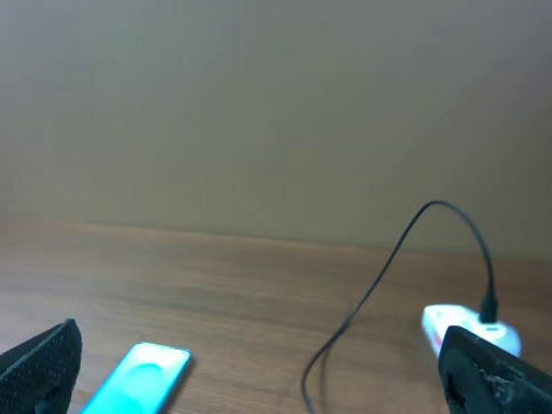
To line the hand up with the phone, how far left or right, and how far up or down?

left by 118 millimeters, down by 234 millimeters

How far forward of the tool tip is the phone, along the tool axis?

approx. 177 millimeters

